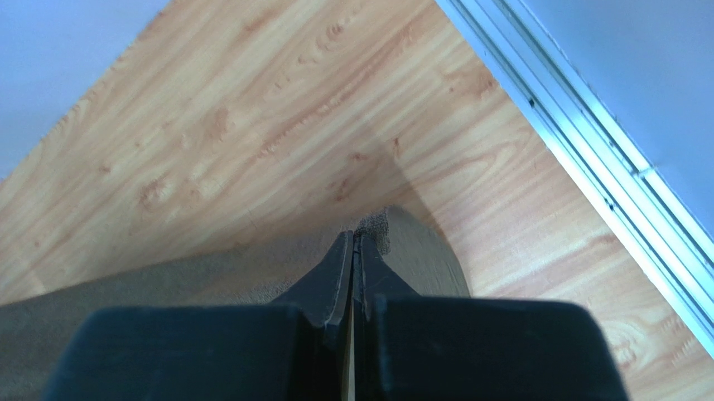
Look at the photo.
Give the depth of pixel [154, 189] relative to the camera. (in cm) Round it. 41 centimeters
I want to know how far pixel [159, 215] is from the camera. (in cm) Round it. 41 centimeters
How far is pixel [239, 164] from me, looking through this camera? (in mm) 381 millimeters
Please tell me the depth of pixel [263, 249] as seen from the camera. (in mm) 377 millimeters
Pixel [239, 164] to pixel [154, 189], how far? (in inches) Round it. 4 inches
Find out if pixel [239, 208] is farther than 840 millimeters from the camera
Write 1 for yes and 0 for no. 0
